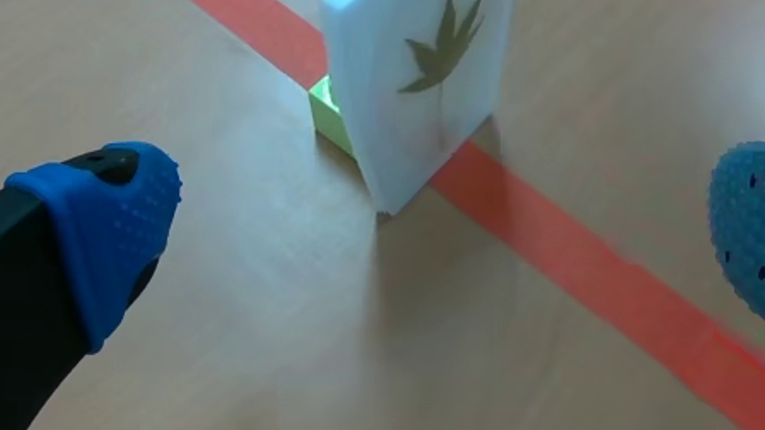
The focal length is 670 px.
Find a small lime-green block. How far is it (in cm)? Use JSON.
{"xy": [323, 120], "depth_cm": 18.6}
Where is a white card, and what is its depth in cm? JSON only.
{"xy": [414, 75], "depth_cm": 14.5}
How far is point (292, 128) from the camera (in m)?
0.19
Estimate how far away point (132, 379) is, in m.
0.16
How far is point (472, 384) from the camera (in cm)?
16.1
